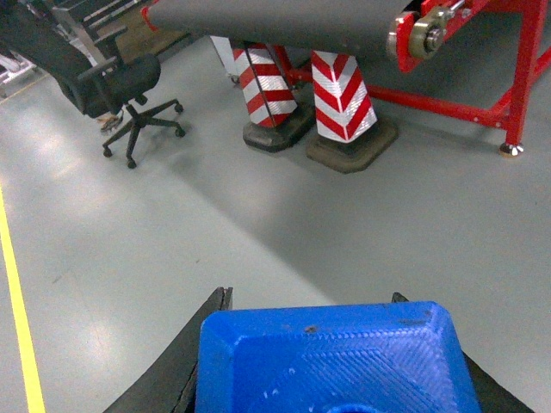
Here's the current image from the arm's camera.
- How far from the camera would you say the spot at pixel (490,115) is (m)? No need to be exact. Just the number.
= 1.29
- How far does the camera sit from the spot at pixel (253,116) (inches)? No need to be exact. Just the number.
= 73
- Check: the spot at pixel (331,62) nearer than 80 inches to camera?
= yes
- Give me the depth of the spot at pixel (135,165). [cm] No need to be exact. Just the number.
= 222
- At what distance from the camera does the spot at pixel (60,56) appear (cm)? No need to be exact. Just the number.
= 189
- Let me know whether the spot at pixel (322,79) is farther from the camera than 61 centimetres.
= yes
